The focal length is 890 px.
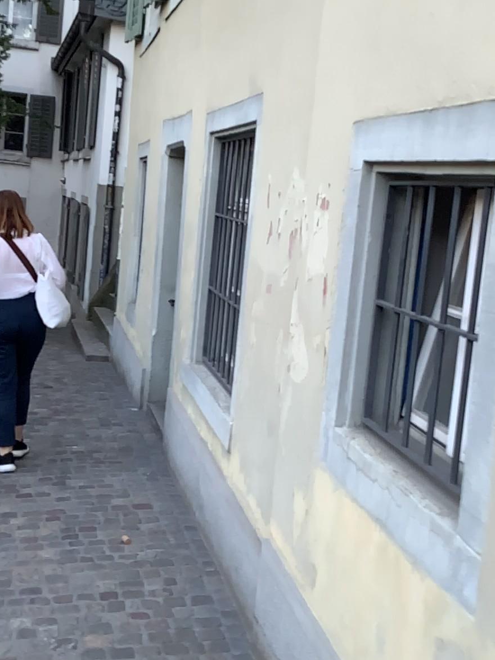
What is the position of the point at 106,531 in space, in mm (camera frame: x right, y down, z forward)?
(-684, 981, 4439)

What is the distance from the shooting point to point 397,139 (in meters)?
2.33

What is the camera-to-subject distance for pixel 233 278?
14.9ft

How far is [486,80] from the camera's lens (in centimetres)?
182

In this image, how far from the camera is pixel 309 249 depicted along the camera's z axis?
3.13m

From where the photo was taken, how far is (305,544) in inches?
114

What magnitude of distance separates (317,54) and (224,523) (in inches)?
80.8

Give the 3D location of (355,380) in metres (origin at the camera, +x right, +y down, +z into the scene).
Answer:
(0.32, 0.15, 2.61)

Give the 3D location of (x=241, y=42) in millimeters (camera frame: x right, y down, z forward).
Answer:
(-29, -1427, 4370)

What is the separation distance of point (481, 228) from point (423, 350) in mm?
413

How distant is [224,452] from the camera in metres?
4.28

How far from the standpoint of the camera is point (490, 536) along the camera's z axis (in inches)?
67.7

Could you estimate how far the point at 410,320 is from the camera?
2.42 meters

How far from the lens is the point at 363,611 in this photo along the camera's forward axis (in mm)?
2342
